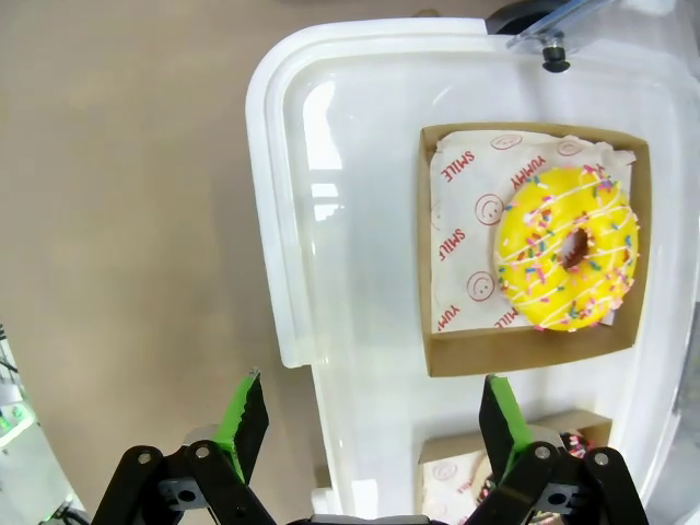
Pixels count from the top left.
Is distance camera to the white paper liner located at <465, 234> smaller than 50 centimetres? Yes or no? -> Yes.
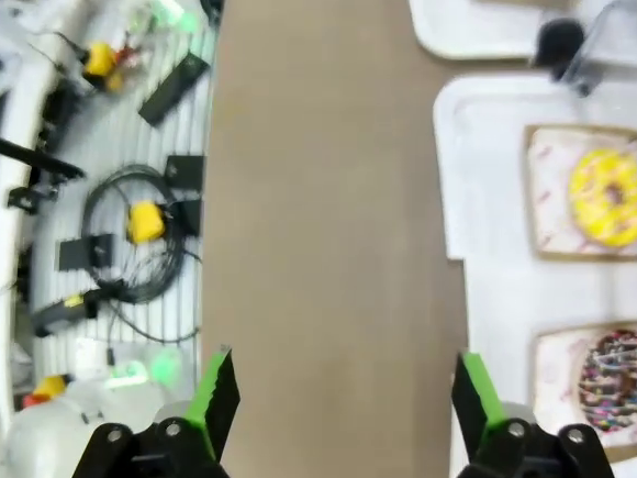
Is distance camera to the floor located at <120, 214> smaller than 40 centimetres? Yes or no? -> No.
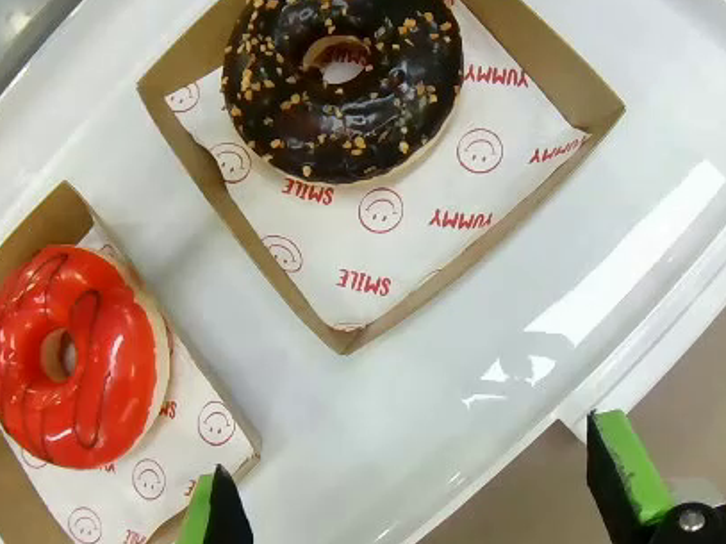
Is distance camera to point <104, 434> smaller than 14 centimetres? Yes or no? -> No.
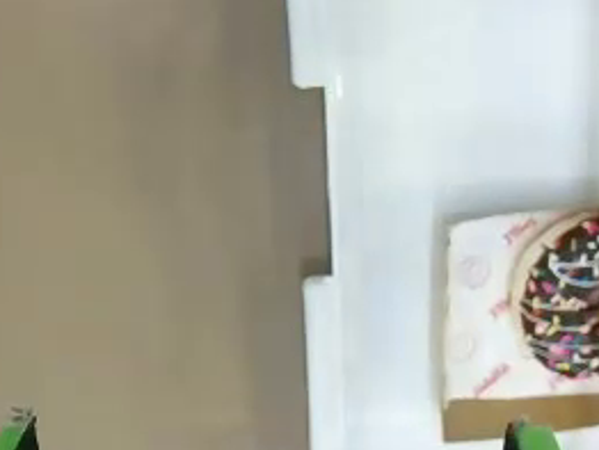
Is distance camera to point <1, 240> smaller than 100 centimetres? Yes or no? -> Yes.
